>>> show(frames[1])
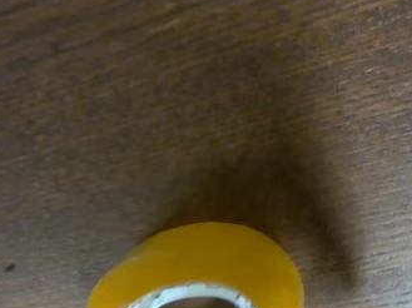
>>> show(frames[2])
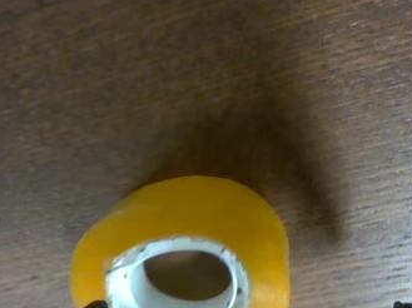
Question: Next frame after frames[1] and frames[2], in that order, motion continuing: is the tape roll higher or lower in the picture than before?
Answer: Higher.

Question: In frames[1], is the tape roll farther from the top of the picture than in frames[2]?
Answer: Yes.

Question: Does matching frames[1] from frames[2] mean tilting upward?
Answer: Yes.

